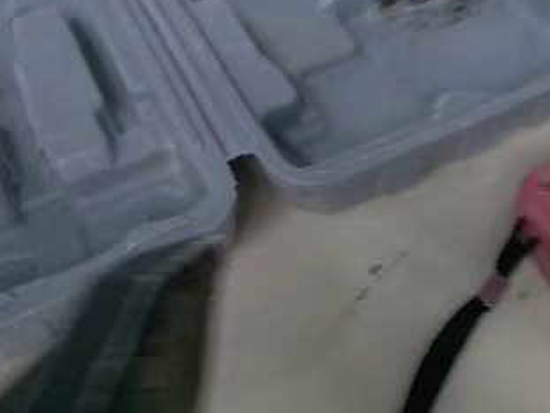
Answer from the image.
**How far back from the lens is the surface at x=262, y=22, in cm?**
22.3 cm.

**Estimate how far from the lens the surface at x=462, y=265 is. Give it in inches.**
6.8 in.

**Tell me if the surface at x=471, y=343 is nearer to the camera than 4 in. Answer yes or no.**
No.

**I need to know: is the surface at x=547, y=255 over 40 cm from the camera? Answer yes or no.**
No.

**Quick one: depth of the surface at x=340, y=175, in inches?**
7.0 in.

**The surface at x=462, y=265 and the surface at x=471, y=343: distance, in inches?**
0.8 in.

